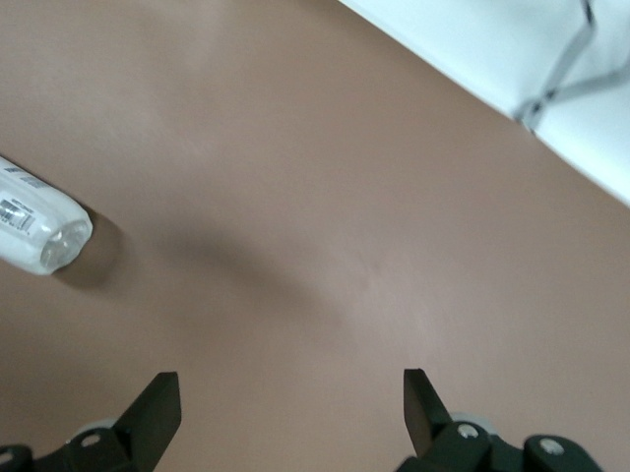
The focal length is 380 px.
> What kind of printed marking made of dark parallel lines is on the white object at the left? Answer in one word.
Barcode
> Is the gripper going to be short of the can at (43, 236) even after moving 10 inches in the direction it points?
no
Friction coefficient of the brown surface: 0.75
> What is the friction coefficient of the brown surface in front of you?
The brown surface has a friction coefficient of 0.75.
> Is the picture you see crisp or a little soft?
The picture is a little soft and blurry.
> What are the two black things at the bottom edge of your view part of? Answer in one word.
Gripper
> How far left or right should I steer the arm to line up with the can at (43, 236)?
left by 8.6 inches
